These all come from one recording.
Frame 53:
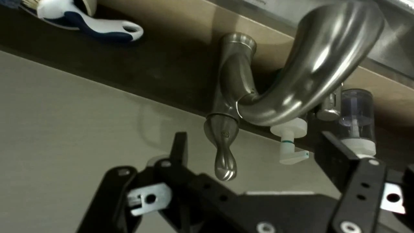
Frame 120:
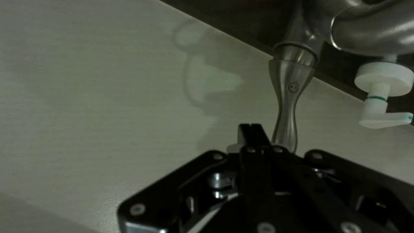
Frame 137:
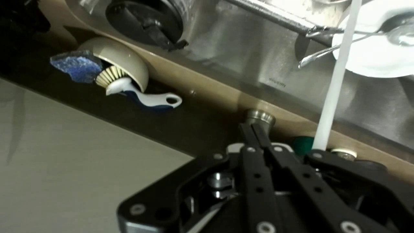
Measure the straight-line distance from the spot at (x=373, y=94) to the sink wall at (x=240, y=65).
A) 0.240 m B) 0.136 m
A

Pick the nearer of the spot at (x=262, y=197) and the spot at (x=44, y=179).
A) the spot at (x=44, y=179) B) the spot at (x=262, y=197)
B

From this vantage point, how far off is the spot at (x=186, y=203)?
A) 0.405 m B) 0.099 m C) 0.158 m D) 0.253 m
B

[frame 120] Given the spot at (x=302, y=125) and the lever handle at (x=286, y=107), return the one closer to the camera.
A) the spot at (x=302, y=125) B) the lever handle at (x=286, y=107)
B

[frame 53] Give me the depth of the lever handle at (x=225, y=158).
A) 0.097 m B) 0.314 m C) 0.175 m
B

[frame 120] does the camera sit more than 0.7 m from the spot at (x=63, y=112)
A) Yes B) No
B

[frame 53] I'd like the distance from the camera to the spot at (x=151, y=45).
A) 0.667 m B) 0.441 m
B

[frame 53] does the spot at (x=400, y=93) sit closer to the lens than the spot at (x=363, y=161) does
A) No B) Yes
A

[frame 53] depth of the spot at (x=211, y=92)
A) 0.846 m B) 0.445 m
B

